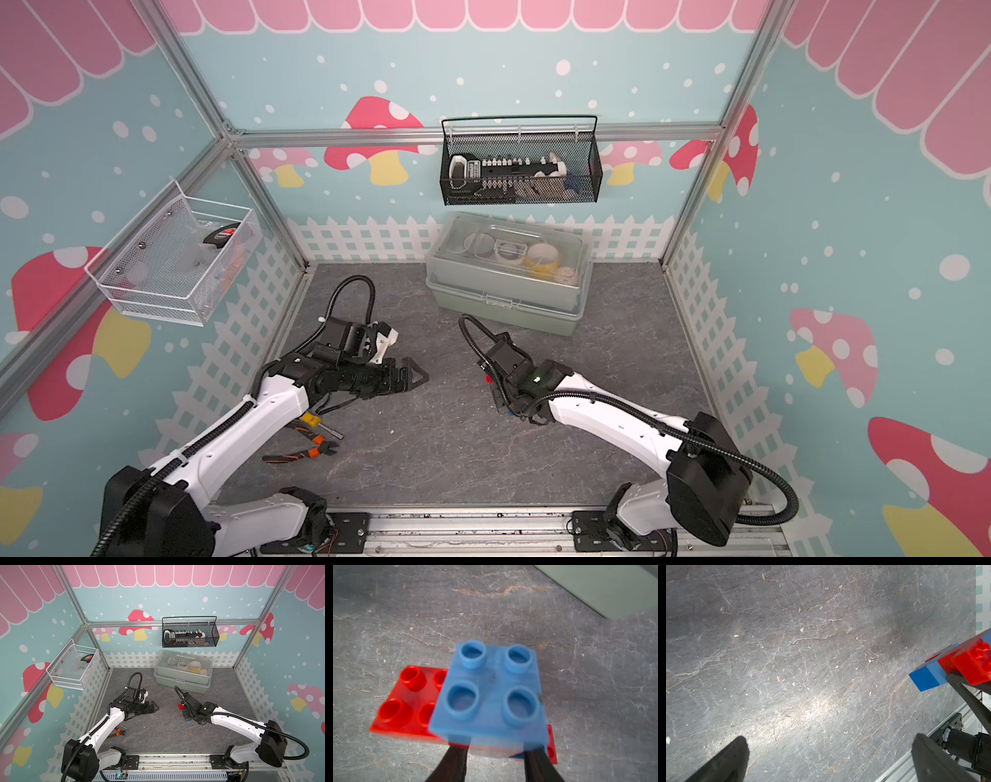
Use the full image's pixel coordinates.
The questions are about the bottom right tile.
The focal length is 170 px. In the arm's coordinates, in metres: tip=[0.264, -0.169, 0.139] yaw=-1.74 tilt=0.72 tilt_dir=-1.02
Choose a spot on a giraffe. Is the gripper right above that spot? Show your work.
Giraffe: at (969, 661)
Going straight down, the gripper lands at: (771, 696)
Gap right in the image ≈ 0.167 m
Gap up in the image ≈ 0.040 m
Image right, in the arm's axes = (cos(yaw), sin(yaw)) = (cos(-1.74), sin(-1.74)) = (-0.168, -0.986)
Image up, in the arm's axes = (-sin(yaw), cos(yaw)) = (0.986, -0.168)
Move = gap right · image right + gap up · image up = 0.167 · (-0.168, -0.986) + 0.040 · (0.986, -0.168) = (0.011, -0.171) m
Target = tip + move = (0.264, -0.169) + (0.011, -0.171) = (0.275, -0.340) m
Length of the move = √(0.011² + (-0.171)²) = 0.171 m
Lined up (within 0.02 m)? 0.171 ≥ 0.02, so no
